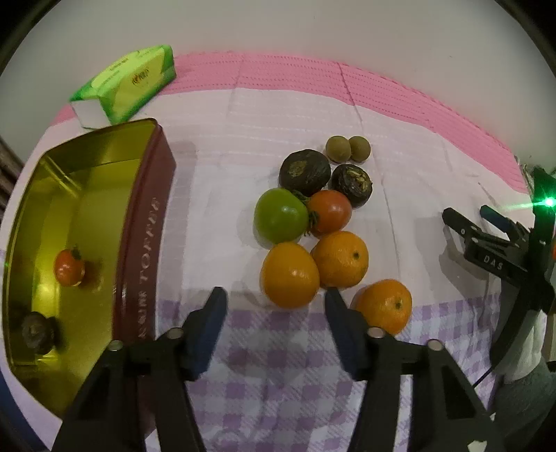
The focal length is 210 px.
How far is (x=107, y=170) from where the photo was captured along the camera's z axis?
162mm

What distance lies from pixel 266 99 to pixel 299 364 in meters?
0.27

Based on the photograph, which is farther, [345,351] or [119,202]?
[119,202]

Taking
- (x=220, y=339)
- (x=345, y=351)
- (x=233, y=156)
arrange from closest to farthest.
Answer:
(x=345, y=351) → (x=220, y=339) → (x=233, y=156)

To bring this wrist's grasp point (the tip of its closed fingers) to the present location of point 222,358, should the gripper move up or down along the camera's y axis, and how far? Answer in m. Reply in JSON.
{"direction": "down", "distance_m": 0.047}

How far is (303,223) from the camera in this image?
0.440ft

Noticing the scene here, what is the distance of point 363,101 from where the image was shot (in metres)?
0.24

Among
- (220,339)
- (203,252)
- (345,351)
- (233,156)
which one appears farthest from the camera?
(233,156)

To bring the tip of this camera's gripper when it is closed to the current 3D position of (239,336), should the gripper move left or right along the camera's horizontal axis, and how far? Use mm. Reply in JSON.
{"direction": "left", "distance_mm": 25}

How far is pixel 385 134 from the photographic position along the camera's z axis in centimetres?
21.7

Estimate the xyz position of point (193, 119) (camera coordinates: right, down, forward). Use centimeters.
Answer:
(-9.1, -12.8, 19.6)

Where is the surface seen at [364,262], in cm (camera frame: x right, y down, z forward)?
(5.6, 1.7, 12.9)

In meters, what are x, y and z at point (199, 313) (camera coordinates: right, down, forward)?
(-0.035, 0.035, 0.089)

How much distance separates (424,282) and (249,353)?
15.6cm

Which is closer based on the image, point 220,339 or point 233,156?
point 220,339

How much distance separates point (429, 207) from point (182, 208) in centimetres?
23.9

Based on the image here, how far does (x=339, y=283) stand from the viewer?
5.11 inches

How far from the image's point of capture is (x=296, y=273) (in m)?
0.12

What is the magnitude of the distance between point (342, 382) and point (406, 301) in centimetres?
7.3

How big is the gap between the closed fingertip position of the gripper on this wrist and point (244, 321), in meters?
0.03

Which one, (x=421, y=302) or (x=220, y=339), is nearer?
(x=220, y=339)

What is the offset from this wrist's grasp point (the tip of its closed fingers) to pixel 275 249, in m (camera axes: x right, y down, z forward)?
(-0.001, -0.027, -0.004)

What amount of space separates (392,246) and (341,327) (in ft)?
0.36

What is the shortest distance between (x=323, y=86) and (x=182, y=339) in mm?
320

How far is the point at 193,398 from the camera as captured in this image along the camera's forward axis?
10.9cm

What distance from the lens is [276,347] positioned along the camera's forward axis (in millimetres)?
129

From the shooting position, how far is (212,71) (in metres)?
0.24
